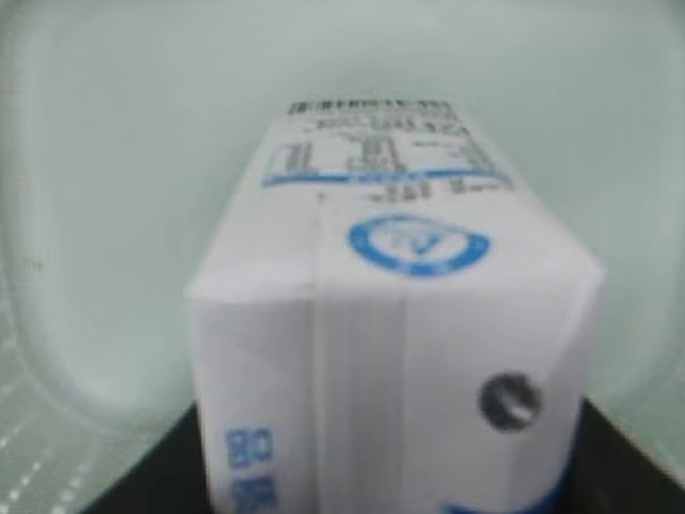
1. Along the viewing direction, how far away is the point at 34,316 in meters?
Close to 0.218 m.
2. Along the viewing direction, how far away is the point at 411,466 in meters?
Close to 0.078 m.
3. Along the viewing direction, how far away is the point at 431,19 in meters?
Close to 0.196 m.
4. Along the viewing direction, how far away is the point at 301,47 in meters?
Close to 0.197 m.
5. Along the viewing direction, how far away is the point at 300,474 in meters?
Close to 0.080 m.
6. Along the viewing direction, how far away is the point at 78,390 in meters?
Close to 0.222 m.
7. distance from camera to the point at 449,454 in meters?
0.077 m or so.
